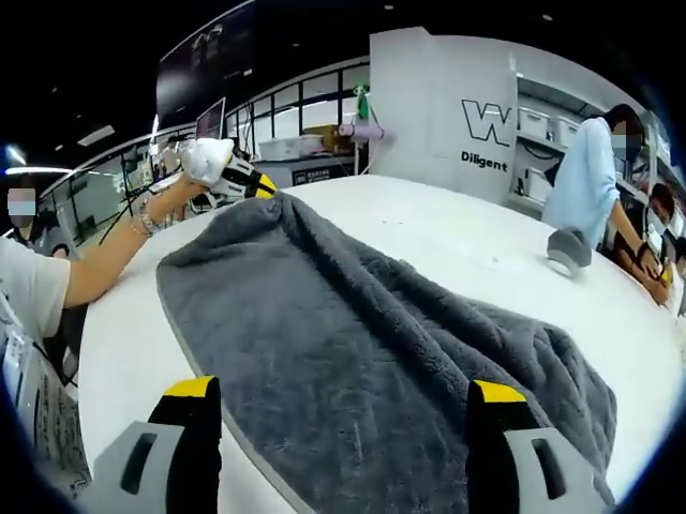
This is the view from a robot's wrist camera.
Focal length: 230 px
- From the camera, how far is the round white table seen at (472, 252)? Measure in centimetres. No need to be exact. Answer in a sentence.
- The camera sees the round white table seen at (472, 252) at a depth of 36 cm.
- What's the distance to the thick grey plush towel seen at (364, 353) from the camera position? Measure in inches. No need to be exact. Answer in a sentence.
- The thick grey plush towel seen at (364, 353) is at a depth of 7 in.
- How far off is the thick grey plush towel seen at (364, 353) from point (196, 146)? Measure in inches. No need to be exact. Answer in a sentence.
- Point (196, 146) and the thick grey plush towel seen at (364, 353) sit about 14 in from each other.
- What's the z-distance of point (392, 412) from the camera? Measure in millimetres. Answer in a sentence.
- In this image, the depth of point (392, 412) is roughly 134 mm.
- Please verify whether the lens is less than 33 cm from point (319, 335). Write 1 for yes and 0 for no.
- 1
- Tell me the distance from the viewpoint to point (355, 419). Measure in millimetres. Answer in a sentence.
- The camera sees point (355, 419) at a depth of 131 mm.
